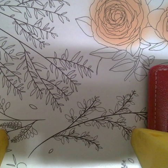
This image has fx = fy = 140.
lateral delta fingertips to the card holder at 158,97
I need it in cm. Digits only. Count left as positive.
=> -5.6
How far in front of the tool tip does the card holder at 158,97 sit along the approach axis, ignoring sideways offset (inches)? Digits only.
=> 0.3
